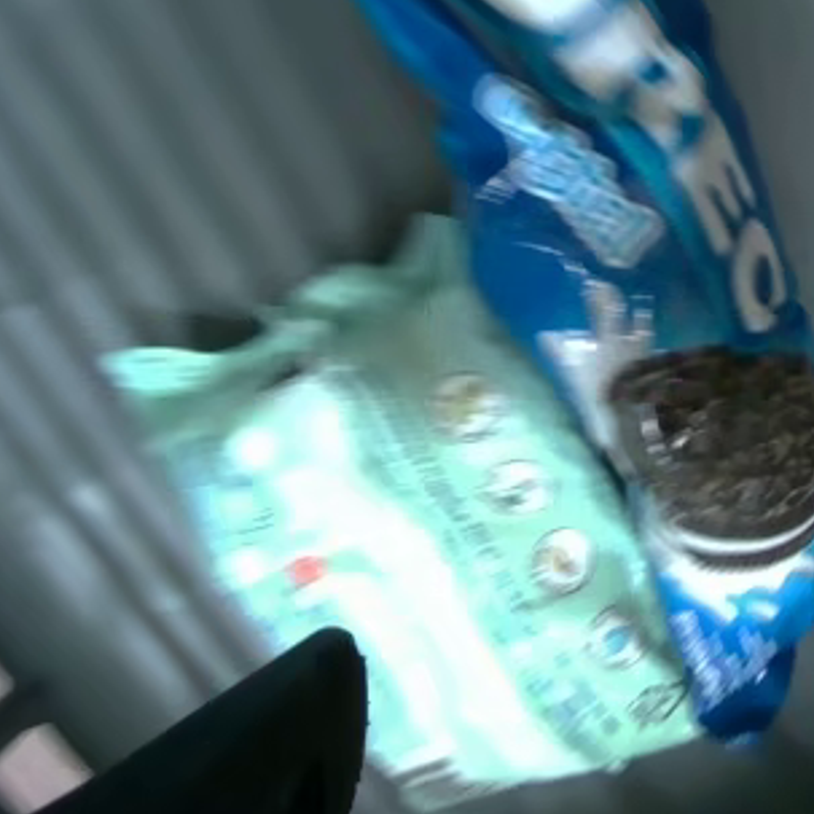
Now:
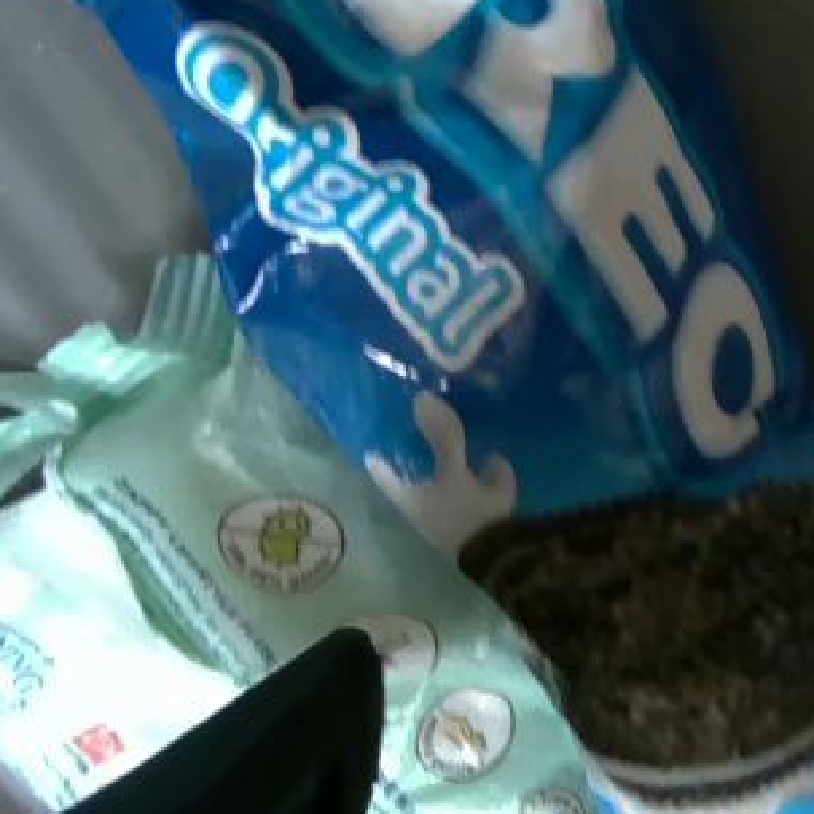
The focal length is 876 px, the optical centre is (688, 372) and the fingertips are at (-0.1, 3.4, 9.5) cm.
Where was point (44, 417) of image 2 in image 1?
[290, 335]
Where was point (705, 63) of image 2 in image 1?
[739, 119]
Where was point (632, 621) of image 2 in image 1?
[706, 426]
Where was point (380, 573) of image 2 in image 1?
[524, 432]
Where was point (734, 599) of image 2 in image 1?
[762, 421]
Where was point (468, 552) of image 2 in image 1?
[614, 381]
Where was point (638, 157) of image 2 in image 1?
[716, 156]
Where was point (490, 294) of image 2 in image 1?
[644, 228]
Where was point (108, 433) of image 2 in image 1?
[358, 333]
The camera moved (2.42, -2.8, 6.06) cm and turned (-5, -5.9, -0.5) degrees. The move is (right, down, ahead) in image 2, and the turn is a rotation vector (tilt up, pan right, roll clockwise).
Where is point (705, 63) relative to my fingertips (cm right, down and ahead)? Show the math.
Match in image 1: (739, 119)
Lens distortion: small
Without the rotation = (739, 119) rotated by (5, 5.9, 0.5) degrees = (836, 31)
Parallax in x = 836 − 705 = 131 px
Pixels from centre = 836 − 688 = 148 px
Depth = (focal length × move right − pixels from centre × move ahead) ÷ parallax = (876 × 2.42 − 148 × 6.06) ÷ 131 = (2119.92 − 896.88) ÷ 131 = 1223.04 ÷ 131 = 9.3 cm
Right of the camera = (x − centre x) × depth ÷ focal length = (705 − 688) × 9.3 ÷ 876 = 0.2 cm
Down from the camera = (y − centre y) × depth ÷ focal length = (63 − 372) × 9.3 ÷ 876 = -3.3 cm
From the fingertips = (right, down, depth) − fingertips = (0.2, -3.3, 9.3) − (-0.1, 3.4, 9.5) = (0.3, -6.7, -0.2) cm
Is that point where the fingertips would close? no
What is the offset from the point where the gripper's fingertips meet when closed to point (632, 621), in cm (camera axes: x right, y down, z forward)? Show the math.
Match in image 1: (706, 426)
Lens distortion: small
Without the rotation = (706, 426) rotated by (5, 5.9, 0.5) degrees = (797, 350)
Parallax in y = 350 − 621 = -271 px
Pixels from centre = 350 − 372 = -22 px
Depth = (focal length × move down − pixels from centre × move ahead) ÷ parallax = (876 × (-2.8) − (-22) × 6.06) ÷ (-271) = (-2452.8 − (-133.32)) ÷ (-271) = -2319.48 ÷ (-271) = 8.6 cm
Right of the camera = (x − centre x) × depth ÷ focal length = (632 − 688) × 8.6 ÷ 876 = -0.5 cm
Down from the camera = (y − centre y) × depth ÷ focal length = (621 − 372) × 8.6 ÷ 876 = 2.4 cm
From the fingertips = (right, down, depth) − fingertips = (-0.5, 2.4, 8.6) − (-0.1, 3.4, 9.5) = (-0.4, -1.0, -0.9) cm
Is that point where the fingertips would close? maybe
